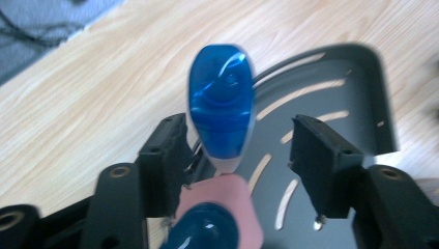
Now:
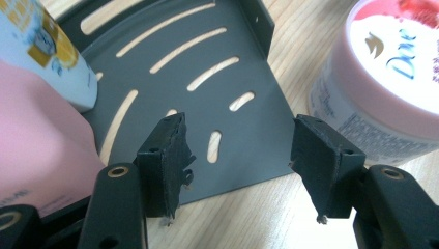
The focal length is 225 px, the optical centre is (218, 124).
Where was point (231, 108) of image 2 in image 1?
hidden
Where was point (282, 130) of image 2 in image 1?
hidden
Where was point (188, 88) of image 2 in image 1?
hidden
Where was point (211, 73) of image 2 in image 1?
hidden
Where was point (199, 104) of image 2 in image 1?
hidden
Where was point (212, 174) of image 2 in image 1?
[316, 237]
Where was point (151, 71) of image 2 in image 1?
[283, 139]
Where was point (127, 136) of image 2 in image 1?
[262, 192]
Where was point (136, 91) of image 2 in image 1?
[270, 155]
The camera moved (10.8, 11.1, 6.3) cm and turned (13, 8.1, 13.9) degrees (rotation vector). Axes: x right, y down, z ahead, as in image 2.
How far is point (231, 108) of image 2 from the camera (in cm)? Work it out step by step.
In image 1: hidden, so can't triangulate
Depth by eye ~ 18.2 cm
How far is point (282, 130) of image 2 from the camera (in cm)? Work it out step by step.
In image 1: hidden, so can't triangulate
Depth by eye ~ 17.1 cm
